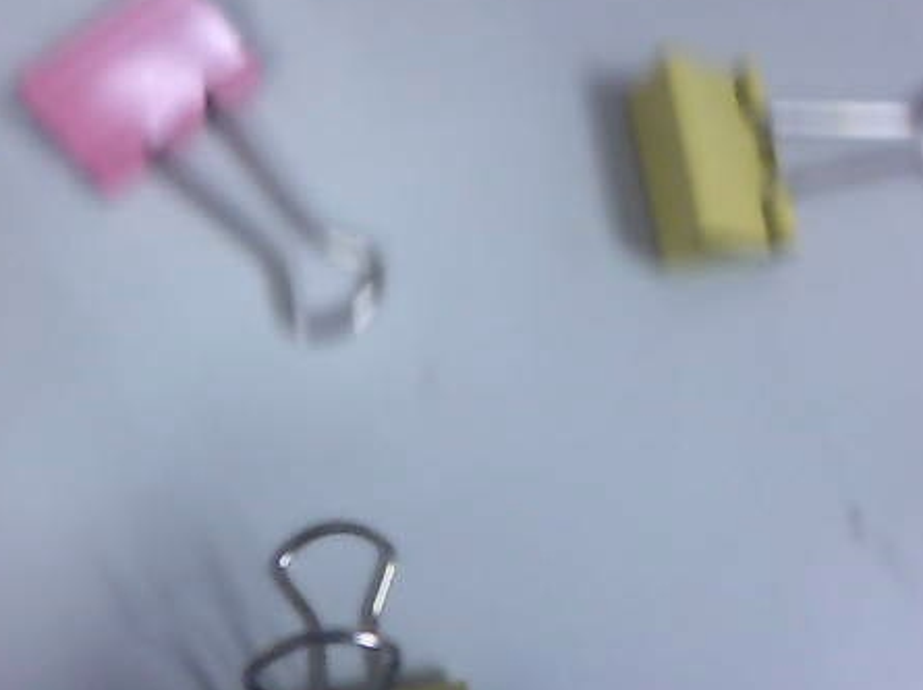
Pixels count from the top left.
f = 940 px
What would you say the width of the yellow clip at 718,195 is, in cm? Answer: It measures about 1.6 cm.
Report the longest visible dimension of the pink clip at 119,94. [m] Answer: It's 0.025 m long.
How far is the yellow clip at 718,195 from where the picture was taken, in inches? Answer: About 4.4 in from the camera.
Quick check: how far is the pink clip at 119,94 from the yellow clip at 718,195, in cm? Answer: It comes to 7.1 cm.
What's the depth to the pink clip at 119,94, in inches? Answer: Roughly 4.3 in.
